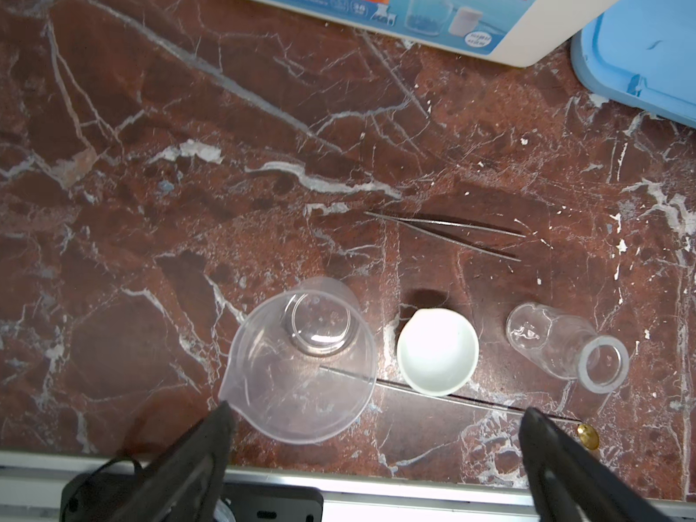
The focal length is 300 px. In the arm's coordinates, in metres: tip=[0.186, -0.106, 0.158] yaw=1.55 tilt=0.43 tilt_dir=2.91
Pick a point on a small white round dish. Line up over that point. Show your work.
Small white round dish: pixel (438, 338)
Spot straight below the gripper: (352, 314)
Error right in the picture ≈ 0.069 m
Error up in the picture ≈ -0.017 m
Picture right, in the arm's axes = (cos(yaw), sin(yaw)) = (cos(1.55), sin(1.55)) = (0.021, 1.000)
Picture up, in the arm's axes = (-sin(yaw), cos(yaw)) = (-1.000, 0.021)
Move = error right × picture right + error up × picture up = 0.069 × (0.021, 1.000) + (-0.017) × (-1.000, 0.021) = (0.018, 0.069) m
New position = tip + move = (0.186, -0.106) + (0.018, 0.069) = (0.204, -0.037) m
Distance to move = √(0.018² + 0.069²) = 0.071 m
Lined up before moving (within 0.02 m)? 0.071 ≥ 0.02, so no
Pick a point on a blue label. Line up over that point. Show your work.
Blue label: pixel (470, 22)
Spot straight below the gripper: (352, 314)
Error right in the picture ≈ 0.077 m
Error up in the picture ≈ 0.194 m
Picture right, in the arm's axes = (cos(yaw), sin(yaw)) = (cos(1.55), sin(1.55)) = (0.021, 1.000)
Picture up, in the arm's axes = (-sin(yaw), cos(yaw)) = (-1.000, 0.021)
Move = error right × picture right + error up × picture up = 0.077 × (0.021, 1.000) + 0.194 × (-1.000, 0.021) = (-0.192, 0.081) m
New position = tip + move = (0.186, -0.106) + (-0.192, 0.081) = (-0.006, -0.025) m
Distance to move = √((-0.192)² + 0.081²) = 0.208 m
Lined up before moving (within 0.02 m)? 0.208 ≥ 0.02, so no
